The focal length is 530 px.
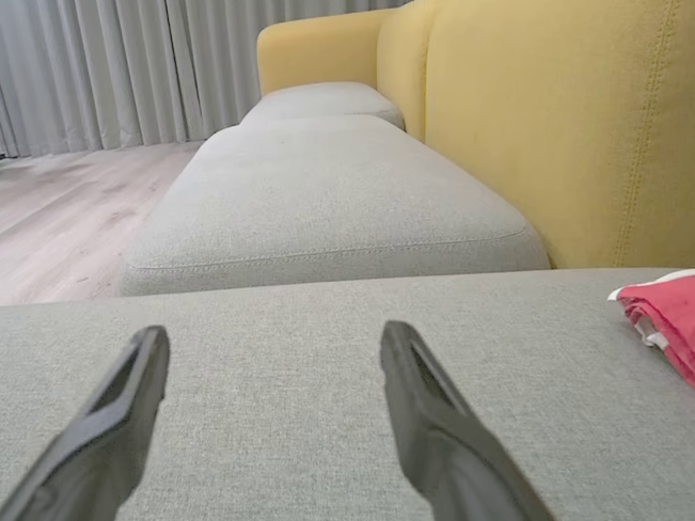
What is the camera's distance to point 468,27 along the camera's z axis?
3.814ft

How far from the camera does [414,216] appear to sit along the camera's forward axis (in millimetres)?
703

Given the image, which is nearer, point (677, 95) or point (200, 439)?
point (200, 439)

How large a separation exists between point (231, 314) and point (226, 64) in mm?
3490

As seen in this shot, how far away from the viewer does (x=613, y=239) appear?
638 mm

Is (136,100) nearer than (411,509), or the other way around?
(411,509)

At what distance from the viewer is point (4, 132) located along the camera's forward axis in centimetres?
356.2

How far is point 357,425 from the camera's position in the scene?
27.6cm

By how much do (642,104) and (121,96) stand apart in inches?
143.59

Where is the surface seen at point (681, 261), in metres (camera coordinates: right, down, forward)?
(0.353, 0.002, 0.613)

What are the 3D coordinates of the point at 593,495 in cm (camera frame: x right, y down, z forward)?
(10.6, 10.3, 23.9)

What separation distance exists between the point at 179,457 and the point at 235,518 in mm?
50

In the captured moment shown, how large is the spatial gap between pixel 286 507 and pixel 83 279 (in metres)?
1.43

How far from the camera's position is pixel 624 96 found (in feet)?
1.96

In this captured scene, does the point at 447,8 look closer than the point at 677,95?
No

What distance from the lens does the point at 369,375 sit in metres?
0.32

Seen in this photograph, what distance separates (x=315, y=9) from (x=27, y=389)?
3588 millimetres

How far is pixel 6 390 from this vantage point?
12.18 inches

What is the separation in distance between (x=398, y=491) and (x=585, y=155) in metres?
0.54

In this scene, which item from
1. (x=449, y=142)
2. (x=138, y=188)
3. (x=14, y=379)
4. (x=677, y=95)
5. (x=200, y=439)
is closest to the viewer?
(x=200, y=439)

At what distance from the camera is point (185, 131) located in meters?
3.68

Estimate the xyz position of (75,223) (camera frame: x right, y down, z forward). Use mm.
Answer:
(-1078, -151, 1974)

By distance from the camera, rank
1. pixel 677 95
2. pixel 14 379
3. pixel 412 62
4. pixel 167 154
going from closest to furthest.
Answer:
pixel 14 379, pixel 677 95, pixel 412 62, pixel 167 154
